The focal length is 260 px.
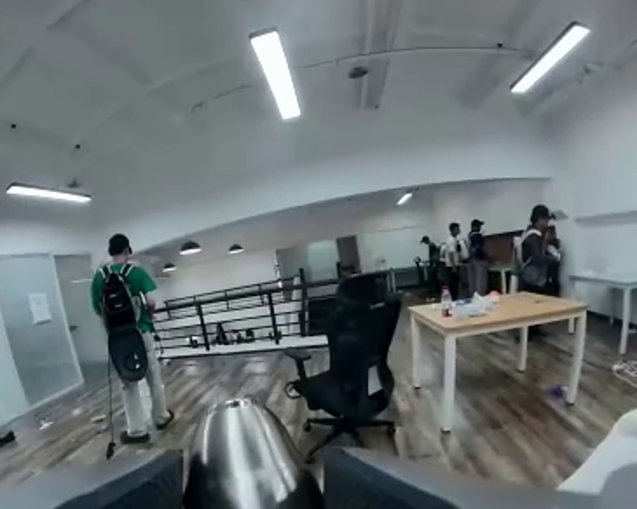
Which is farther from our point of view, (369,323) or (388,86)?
(388,86)

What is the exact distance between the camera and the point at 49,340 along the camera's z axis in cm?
254.8

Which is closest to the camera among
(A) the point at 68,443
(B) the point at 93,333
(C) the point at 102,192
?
(A) the point at 68,443

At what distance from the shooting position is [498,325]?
156.7 cm

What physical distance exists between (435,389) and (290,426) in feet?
4.491

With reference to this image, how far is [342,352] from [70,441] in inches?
106.84

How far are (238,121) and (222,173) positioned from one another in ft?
2.768

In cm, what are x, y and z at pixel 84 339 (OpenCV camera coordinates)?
(-394.9, 128.4, 319.2)

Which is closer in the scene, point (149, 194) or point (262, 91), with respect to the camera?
point (262, 91)

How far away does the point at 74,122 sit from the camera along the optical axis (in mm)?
2490

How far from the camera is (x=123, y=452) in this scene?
1.333 meters

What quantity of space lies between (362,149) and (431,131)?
3.568 feet

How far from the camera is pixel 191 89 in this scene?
2.963m

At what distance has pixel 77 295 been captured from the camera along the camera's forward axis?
3.329 meters

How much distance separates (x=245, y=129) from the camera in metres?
3.921

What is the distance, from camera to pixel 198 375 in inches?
121.43

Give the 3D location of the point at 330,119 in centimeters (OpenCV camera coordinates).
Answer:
(23.3, -199.5, 391.6)

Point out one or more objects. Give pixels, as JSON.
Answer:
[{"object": "wooden desk", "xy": [501, 316]}]
